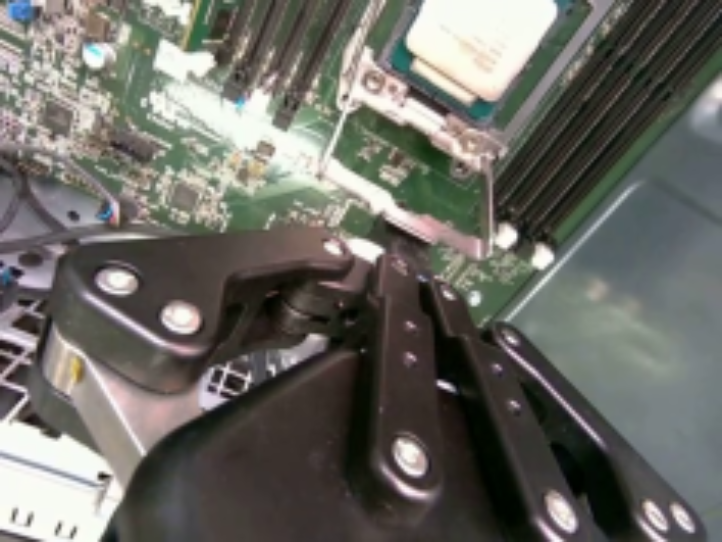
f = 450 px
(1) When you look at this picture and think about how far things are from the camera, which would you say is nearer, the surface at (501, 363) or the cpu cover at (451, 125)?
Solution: The surface at (501, 363)
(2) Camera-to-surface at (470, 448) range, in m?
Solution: 0.080 meters
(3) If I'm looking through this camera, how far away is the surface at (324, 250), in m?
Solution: 0.113 meters
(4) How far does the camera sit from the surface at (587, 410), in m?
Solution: 0.104 meters
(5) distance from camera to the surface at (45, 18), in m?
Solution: 0.167 meters
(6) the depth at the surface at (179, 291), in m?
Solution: 0.075 meters
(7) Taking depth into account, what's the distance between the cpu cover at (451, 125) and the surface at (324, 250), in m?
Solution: 0.097 meters
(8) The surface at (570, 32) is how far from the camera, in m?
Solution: 0.163 meters
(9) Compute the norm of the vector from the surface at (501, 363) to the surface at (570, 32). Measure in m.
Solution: 0.134 meters
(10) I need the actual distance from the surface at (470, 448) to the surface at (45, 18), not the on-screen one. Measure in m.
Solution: 0.206 meters
